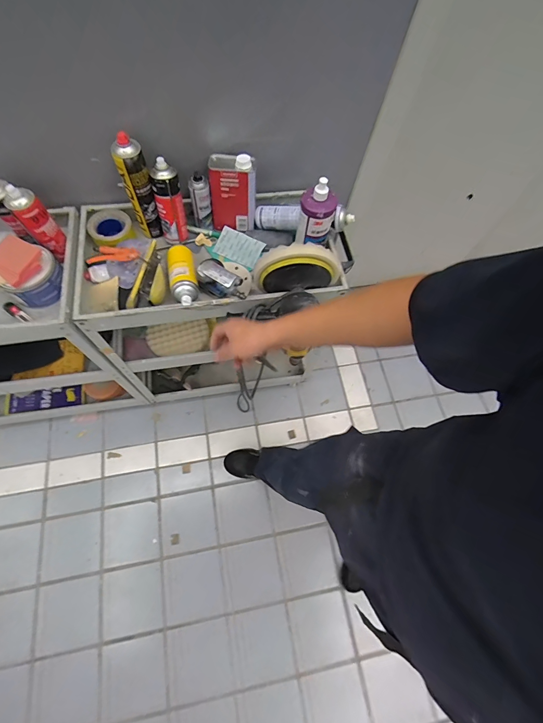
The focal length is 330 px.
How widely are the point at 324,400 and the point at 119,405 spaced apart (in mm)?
860

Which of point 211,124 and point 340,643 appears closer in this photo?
point 211,124

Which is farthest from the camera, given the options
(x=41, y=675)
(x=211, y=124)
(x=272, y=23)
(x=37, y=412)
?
(x=37, y=412)

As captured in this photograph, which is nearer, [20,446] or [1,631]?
[1,631]

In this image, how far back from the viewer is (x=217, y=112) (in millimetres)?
826

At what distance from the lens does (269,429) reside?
1.39 metres

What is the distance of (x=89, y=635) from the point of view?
1091 mm

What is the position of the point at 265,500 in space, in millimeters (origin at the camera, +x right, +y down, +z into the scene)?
(-22, 545, 1274)

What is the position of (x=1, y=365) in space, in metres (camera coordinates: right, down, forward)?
(-0.824, 0.012, 0.991)

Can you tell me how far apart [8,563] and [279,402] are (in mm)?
1147

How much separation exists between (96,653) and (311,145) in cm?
171.7

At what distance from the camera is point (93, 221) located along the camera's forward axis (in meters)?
0.87

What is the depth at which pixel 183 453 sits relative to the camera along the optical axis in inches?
52.36

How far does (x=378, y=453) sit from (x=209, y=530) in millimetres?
972

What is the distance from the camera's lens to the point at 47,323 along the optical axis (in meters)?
0.73

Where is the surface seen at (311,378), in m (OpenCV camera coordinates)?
(0.176, 0.075, 1.430)

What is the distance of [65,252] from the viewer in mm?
827

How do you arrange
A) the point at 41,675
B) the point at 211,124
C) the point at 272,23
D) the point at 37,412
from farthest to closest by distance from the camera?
the point at 37,412
the point at 41,675
the point at 211,124
the point at 272,23

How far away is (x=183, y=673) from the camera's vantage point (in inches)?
41.62

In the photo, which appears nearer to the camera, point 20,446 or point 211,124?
point 211,124

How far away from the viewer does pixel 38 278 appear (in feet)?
2.46

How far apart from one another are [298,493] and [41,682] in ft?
3.66

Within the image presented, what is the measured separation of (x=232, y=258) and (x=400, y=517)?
2.480ft
